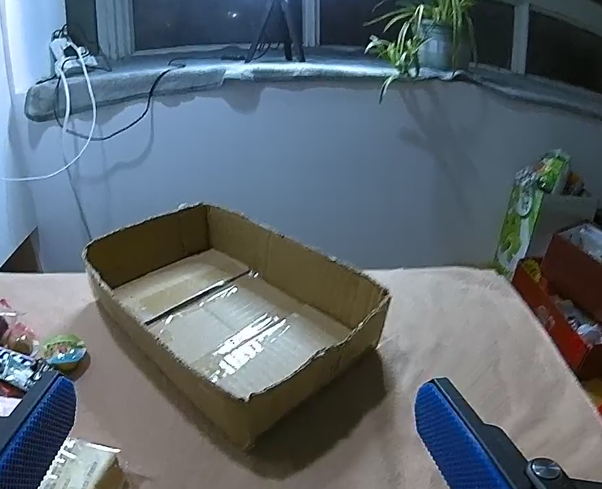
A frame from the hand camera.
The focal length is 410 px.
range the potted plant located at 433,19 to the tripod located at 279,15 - 30.2 centimeters
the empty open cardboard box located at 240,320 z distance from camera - 38.1 centimeters
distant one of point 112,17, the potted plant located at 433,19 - Point 112,17
